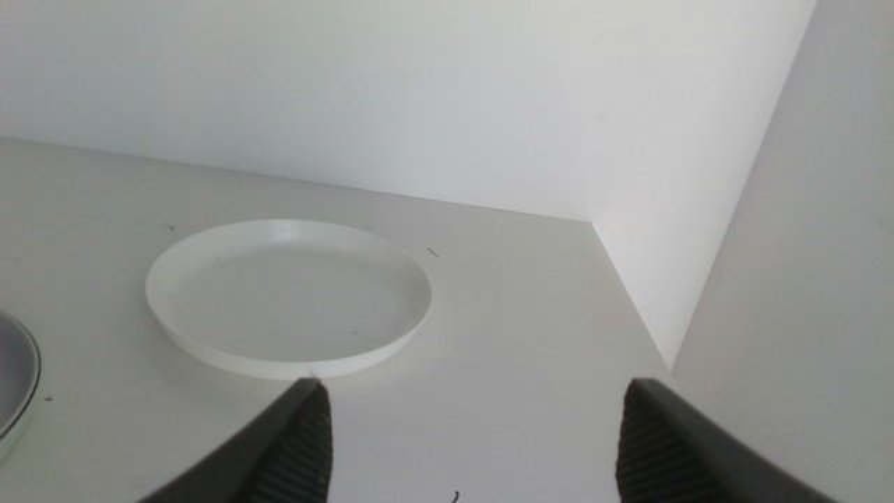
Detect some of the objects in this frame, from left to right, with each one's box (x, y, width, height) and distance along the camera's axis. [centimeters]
1. gray round bowl: [0, 312, 41, 149], 32.9 cm
2. white round tray: [145, 219, 287, 161], 44.2 cm

